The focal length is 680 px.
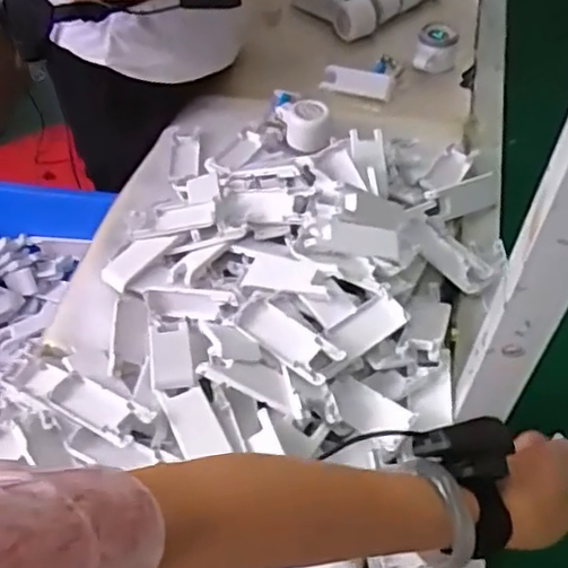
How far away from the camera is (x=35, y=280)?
0.948m

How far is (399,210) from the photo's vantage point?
75.4 centimetres

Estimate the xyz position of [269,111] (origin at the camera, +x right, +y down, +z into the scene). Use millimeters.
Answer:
(-20, -230, 914)

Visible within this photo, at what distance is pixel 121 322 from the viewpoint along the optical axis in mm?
671

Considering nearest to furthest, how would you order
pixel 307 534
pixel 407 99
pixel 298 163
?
pixel 307 534
pixel 298 163
pixel 407 99

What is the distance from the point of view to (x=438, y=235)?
0.750m

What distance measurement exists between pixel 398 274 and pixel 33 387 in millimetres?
374

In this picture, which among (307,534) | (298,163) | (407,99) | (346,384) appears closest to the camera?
(307,534)

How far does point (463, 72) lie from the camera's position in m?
1.015

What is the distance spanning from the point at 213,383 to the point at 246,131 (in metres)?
0.398

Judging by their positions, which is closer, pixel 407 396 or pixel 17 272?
pixel 407 396

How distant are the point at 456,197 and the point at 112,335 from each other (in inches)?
16.44

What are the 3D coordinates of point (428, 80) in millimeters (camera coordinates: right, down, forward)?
(207, -293, 1010)

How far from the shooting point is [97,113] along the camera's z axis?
3.095ft

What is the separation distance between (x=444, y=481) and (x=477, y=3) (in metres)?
0.962

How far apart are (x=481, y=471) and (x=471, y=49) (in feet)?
2.546

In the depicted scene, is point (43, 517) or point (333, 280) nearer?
point (43, 517)

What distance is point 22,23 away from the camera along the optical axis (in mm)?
893

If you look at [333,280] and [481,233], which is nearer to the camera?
[333,280]

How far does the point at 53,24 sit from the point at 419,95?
20.04 inches

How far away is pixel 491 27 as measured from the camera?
1.122 m

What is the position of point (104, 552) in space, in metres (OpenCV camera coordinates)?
(-0.081, 0.122, 0.303)

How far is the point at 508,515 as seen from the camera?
1.503ft
